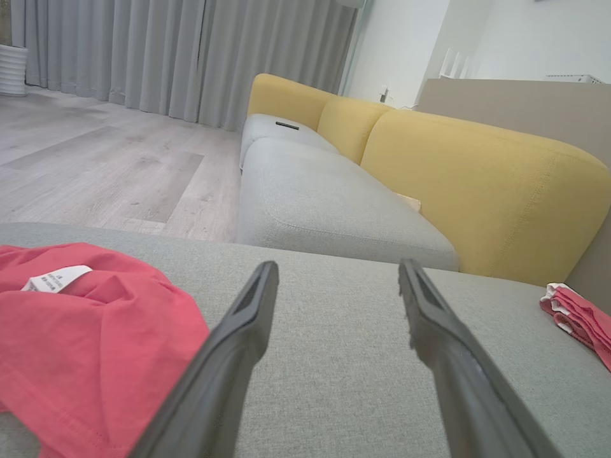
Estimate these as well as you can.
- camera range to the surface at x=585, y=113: 34 in
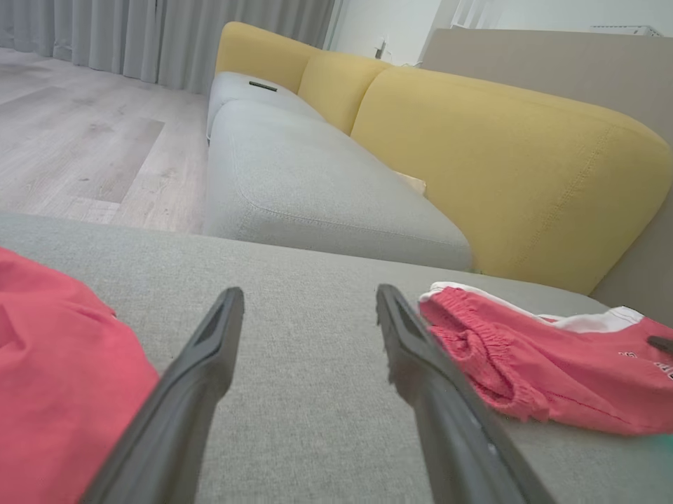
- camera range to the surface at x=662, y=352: 13 in
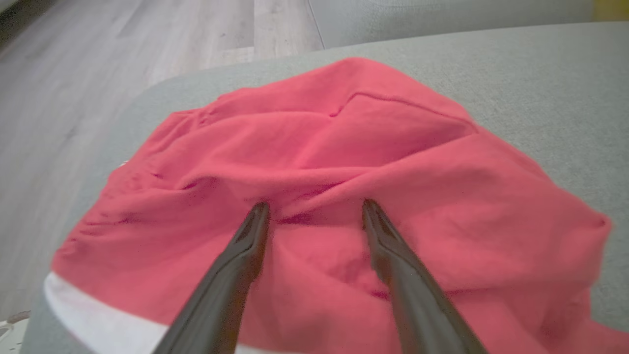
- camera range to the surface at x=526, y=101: 8 in
